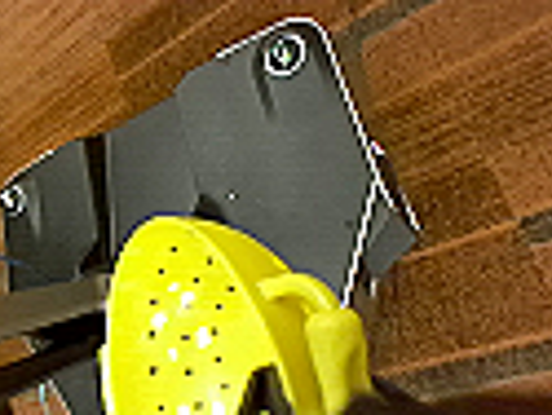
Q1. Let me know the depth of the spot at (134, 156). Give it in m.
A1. Roughly 0.615 metres

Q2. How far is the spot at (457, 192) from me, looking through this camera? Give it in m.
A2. Roughly 0.698 metres

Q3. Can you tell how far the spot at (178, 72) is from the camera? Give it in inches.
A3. Roughly 34.7 inches

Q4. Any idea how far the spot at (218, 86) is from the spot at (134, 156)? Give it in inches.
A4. Roughly 7.5 inches

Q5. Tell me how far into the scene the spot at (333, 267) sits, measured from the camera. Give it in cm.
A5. Roughly 45.4 centimetres

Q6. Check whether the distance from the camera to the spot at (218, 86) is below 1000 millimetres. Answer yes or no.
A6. Yes

